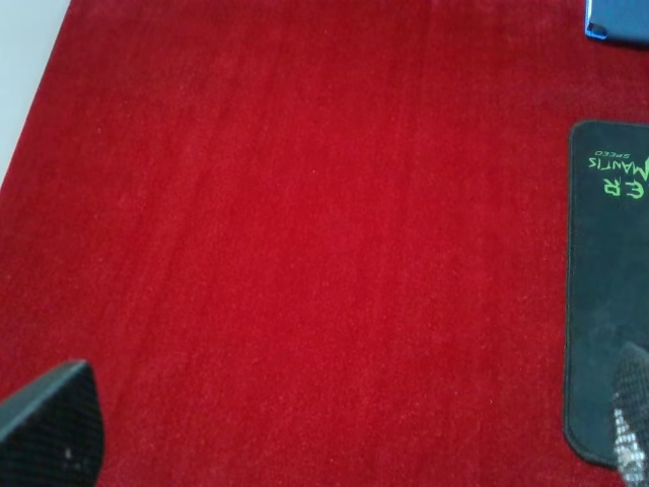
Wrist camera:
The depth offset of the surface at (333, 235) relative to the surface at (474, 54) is -8.7 centimetres.
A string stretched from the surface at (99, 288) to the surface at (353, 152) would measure 19.4 centimetres.
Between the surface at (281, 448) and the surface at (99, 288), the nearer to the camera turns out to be the surface at (281, 448).
